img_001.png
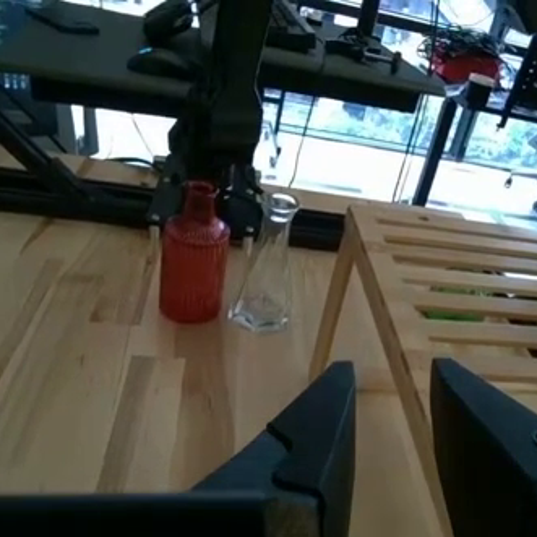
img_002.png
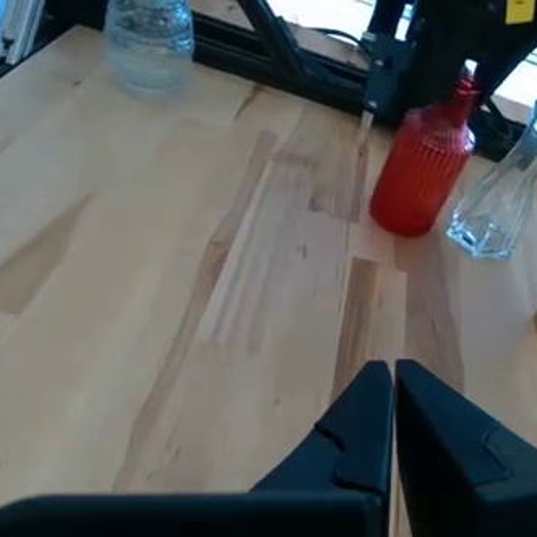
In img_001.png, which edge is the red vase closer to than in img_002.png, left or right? left
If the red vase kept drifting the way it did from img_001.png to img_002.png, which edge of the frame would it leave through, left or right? right
